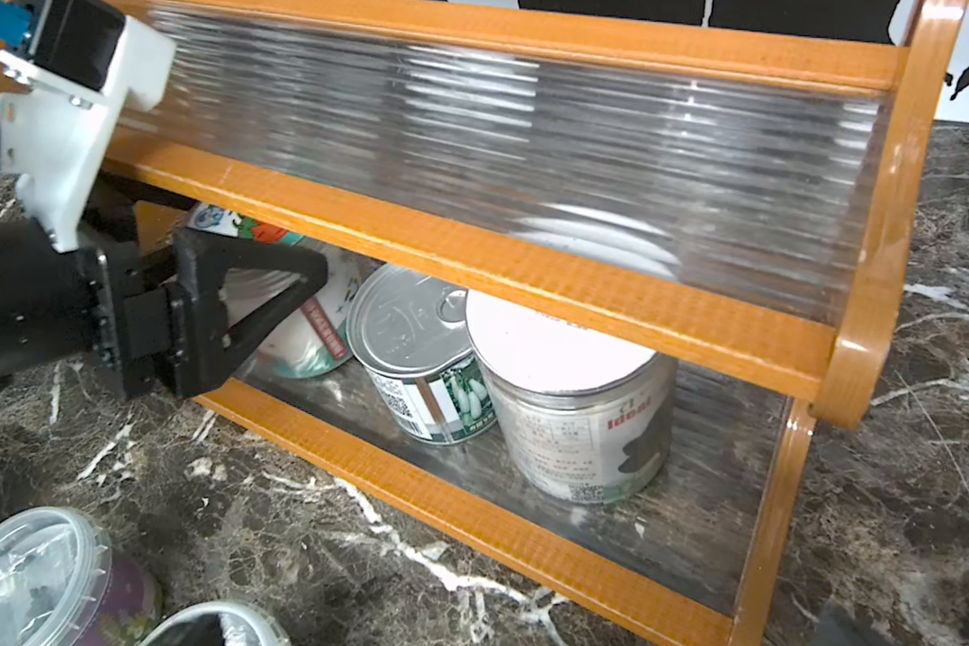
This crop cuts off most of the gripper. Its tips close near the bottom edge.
Please say if the silver-topped green-labelled tin can at x=420, y=342 is on the left or right of the tool. Answer in a sentence.
Answer:
Relative to the end effector, the silver-topped green-labelled tin can at x=420, y=342 falls on the left.
Please say if the white-lidded jar at x=567, y=390 is on the left or right of the tool. Answer in a sentence.
Answer:
Relative to the end effector, the white-lidded jar at x=567, y=390 falls on the right.
find the forward offset of the silver-topped green-labelled tin can at x=420, y=342 from the fingertips along the gripper's axis
No need to be exact. Answer in a sentence.
Answer:
The silver-topped green-labelled tin can at x=420, y=342 lies ahead of the gripper tips, along the gripper axis, by 18 cm.
Measured only along the gripper's pointing direction, how far away from the fingertips is the white-lidded jar at x=567, y=390? No need to be exact. Answer in a sentence.
Answer:
Measured along the approach axis, the fingertips are short of the white-lidded jar at x=567, y=390 by 11 cm.
